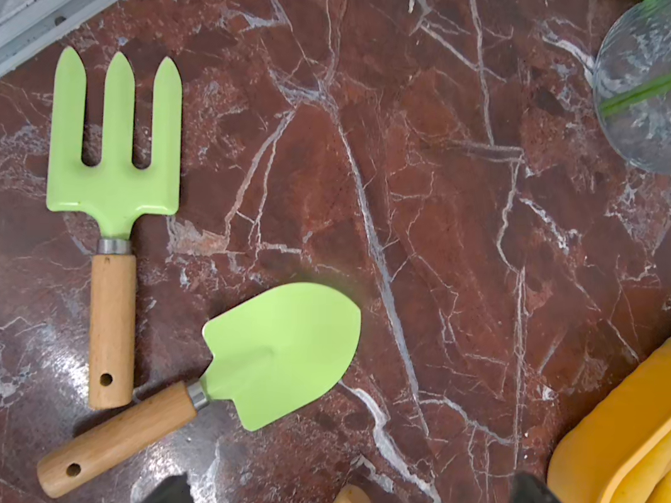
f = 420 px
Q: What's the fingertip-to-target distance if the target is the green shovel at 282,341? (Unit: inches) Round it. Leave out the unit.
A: 7
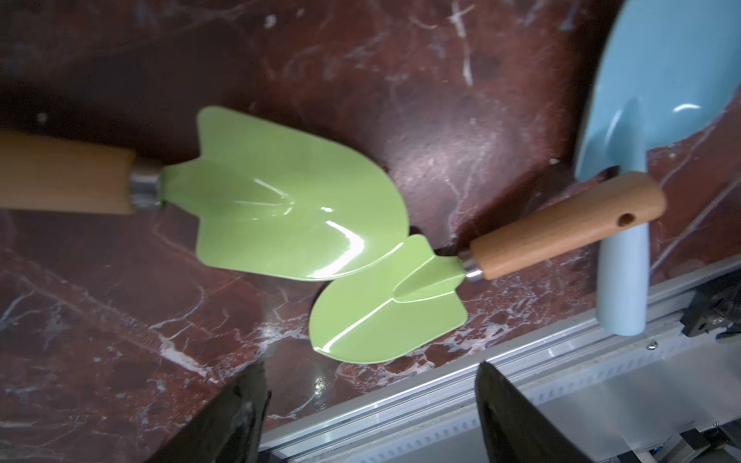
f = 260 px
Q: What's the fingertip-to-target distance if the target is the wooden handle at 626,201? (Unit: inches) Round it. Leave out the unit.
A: 5
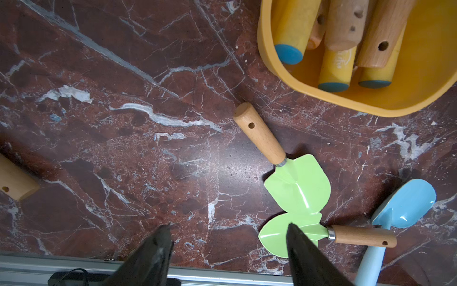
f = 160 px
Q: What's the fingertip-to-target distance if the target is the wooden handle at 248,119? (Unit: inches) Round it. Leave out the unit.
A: 4
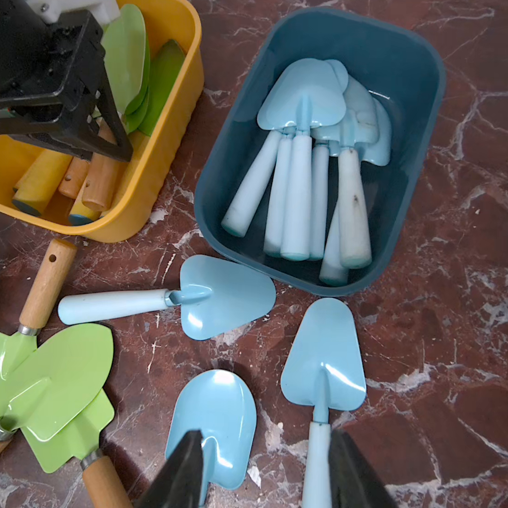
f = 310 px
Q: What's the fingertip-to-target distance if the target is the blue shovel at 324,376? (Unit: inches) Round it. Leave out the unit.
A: 8
